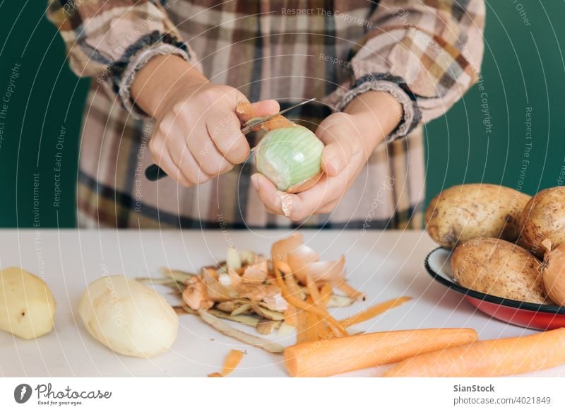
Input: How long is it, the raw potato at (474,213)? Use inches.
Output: 4.2in
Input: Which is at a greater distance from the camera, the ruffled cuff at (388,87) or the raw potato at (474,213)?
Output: The ruffled cuff
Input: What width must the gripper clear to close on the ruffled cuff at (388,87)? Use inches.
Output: 4.2in
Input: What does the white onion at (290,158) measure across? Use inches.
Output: 2.5in
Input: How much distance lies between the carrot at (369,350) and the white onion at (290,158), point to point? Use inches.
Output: 7.2in
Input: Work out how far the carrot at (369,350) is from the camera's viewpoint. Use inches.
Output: 28.3in
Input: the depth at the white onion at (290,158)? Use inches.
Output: 28.8in
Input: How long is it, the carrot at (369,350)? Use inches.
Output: 6.7in
